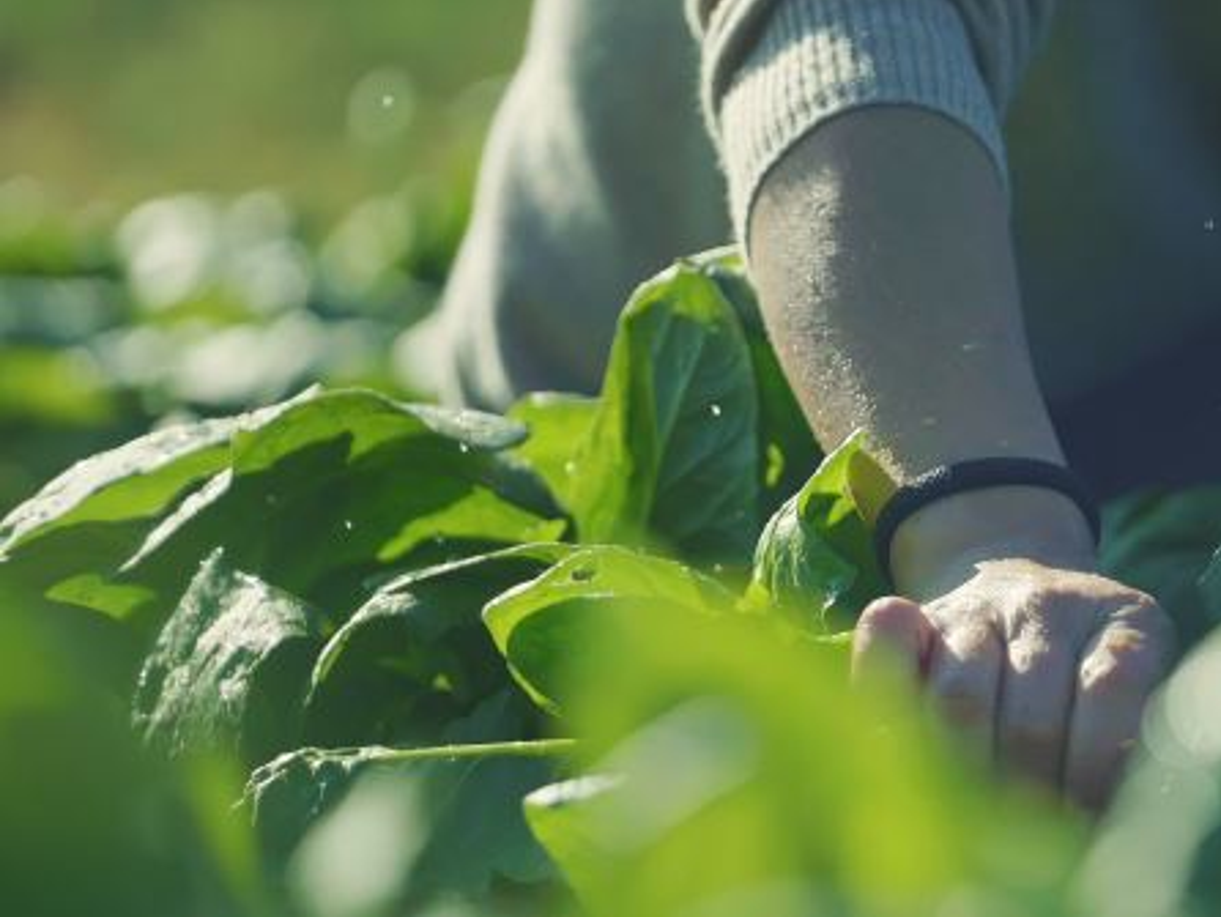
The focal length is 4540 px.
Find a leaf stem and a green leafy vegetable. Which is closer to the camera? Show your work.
Leaf stem: pixel (458, 751), depth ≈ 132.6 cm
Green leafy vegetable: pixel (674, 428), depth ≈ 154.6 cm
Depths: 132.6 < 154.6
Closer to the camera: leaf stem
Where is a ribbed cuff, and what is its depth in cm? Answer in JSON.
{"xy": [850, 67], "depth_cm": 152.9}
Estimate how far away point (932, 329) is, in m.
1.46
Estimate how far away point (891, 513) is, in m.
1.40
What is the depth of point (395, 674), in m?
1.43
